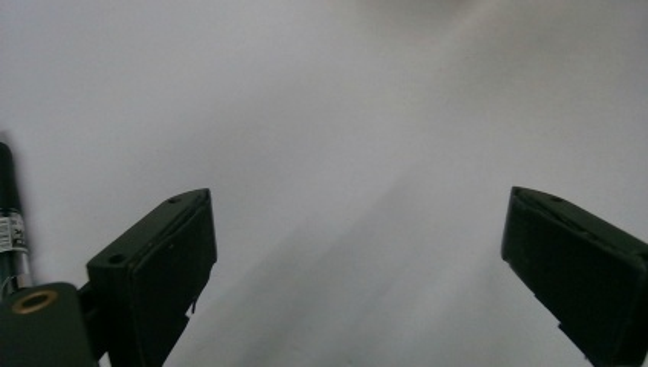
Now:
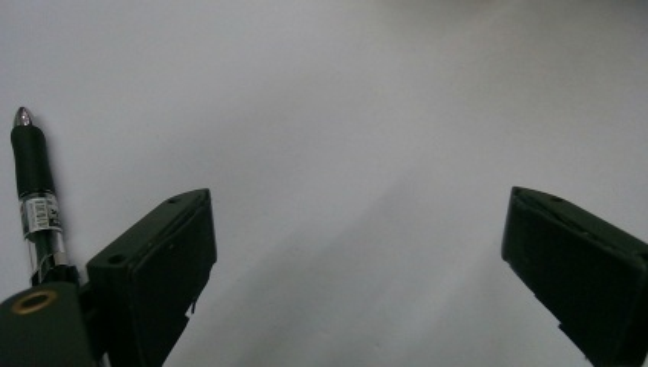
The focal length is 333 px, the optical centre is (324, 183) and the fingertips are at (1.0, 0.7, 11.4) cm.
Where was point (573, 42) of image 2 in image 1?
[557, 40]
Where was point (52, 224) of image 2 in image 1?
[16, 244]
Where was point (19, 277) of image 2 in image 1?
out of view
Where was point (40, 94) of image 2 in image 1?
[9, 106]
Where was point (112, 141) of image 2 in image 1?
[81, 155]
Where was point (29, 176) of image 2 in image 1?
out of view
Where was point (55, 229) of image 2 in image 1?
[19, 250]
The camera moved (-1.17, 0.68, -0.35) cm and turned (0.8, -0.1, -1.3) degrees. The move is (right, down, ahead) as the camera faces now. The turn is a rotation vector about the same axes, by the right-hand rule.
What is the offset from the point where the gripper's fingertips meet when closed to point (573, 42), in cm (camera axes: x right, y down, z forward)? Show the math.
In image 1: (557, 40)
Lens distortion: small, but the parallax is too slight for a reliable depth
Depth ≈ 20.1 cm
Right of the camera ≈ 15.2 cm
Down from the camera ≈ -8.7 cm
Offset = (right, down, depth) - fingertips = (15.2, -8.7, 20.1) - (1.0, 0.7, 11.4) = (14.2, -9.4, 8.7) cm
Between the fingers? no
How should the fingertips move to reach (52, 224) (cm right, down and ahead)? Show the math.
In image 1: (16, 244)
Lens distortion: small
Without the rotation = (16, 244) rotated by (-0.8, 0.1, 1.3) degrees = (15, 242)
Parallax in x = 15 - 52 = -37 px
Pixels from centre = 15 - 324 = -309 px
Depth = (focal length · move right - pixels from centre · move ahead) / parallax = (333 · (-1.17) - (-309) · (-0.35)) / (-37) = (-389.61 - 108.15) / (-37) = -497.76 / (-37) = 13.5 cm
Right of the camera ≈ -11.2 cm
Down from the camera ≈ 1.7 cm
Offset = (right, down, depth) - fingertips = (-11.2, 1.7, 13.5) - (1.0, 0.7, 11.4) = (-12.2, 1.0, 2.1) cm
Between the fingers? no
